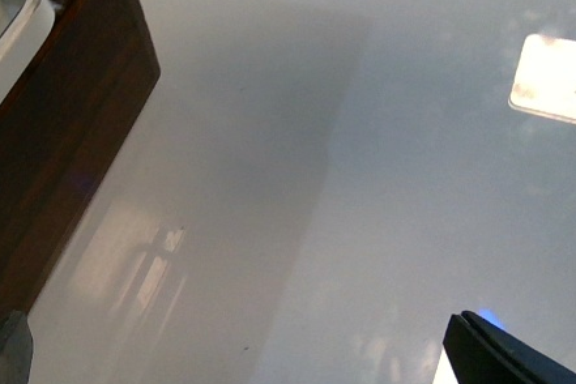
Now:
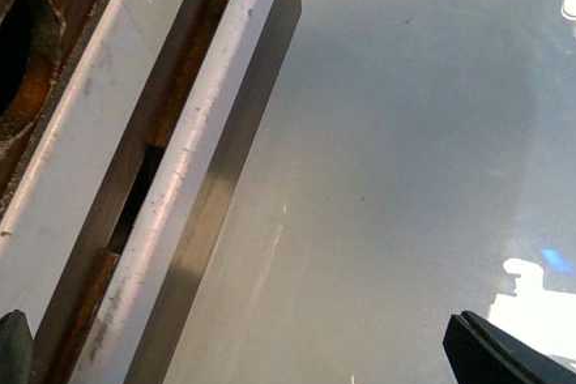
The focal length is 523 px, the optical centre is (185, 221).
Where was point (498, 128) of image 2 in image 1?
[301, 180]
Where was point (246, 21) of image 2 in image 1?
out of view
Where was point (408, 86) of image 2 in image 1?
[239, 141]
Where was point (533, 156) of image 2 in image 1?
[323, 203]
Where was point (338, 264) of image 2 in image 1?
[159, 281]
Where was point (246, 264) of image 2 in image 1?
[87, 277]
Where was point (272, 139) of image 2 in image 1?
[127, 176]
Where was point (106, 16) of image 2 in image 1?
out of view
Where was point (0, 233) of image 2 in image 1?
out of view
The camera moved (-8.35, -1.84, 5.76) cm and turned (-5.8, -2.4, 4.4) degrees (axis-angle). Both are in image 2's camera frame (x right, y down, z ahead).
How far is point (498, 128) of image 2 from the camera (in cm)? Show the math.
Same point in image 1: (301, 180)
Lens distortion: small
With the camera's turn undone = (301, 180) rotated by (5.8, 2.4, -4.4) degrees = (320, 116)
Parallax in x = 320 - 498 = -178 px
Pixels from centre = 320 - 185 = 135 px
Depth = (focal length * move right - pixels from centre * move ahead) / parallax = (523 * (-8.35) - 135 * 5.76) / (-178) = (-4367.05 - 777.6) / (-178) = -5144.65 / (-178) = 28.9 cm
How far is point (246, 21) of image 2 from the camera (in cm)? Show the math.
Same point in image 1: out of view, so can't triangulate
Estimated depth ~ 12.9 cm
